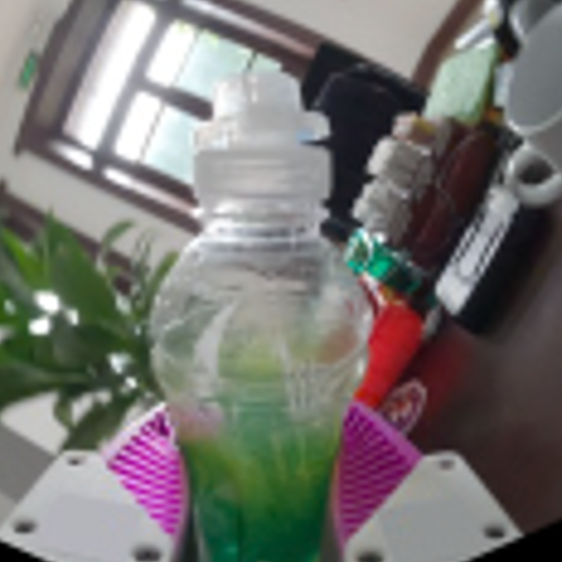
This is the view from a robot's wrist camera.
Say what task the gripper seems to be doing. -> It seems to be gripping or about to grip a bottle.
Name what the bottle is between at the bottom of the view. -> the two pink gripper fingers
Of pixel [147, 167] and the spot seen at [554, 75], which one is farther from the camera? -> Of the spot seen at [554, 75] and pixel [147, 167], the more remote from the camera is pixel [147, 167].
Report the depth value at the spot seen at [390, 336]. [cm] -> The distance between the lens and the spot seen at [390, 336] is 35.9 centimeters.
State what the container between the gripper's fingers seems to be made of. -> It seems to be made of clear plastic.
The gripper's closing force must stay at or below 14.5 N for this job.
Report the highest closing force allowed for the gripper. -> The highest closing force allowed is 14.5 N.
